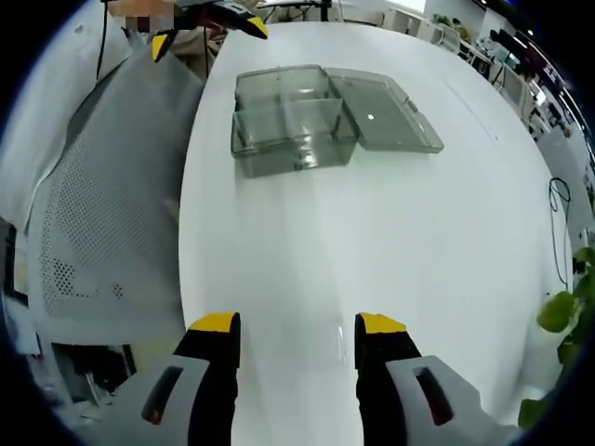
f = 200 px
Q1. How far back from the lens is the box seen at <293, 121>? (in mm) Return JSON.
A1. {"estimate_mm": 189}

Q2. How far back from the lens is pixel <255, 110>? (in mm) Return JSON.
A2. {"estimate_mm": 165}

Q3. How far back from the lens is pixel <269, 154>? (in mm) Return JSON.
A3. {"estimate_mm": 162}

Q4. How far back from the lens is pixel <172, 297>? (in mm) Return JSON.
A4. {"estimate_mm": 161}

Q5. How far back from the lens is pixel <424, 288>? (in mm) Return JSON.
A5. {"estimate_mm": 155}

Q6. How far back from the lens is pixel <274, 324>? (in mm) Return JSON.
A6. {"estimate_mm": 152}

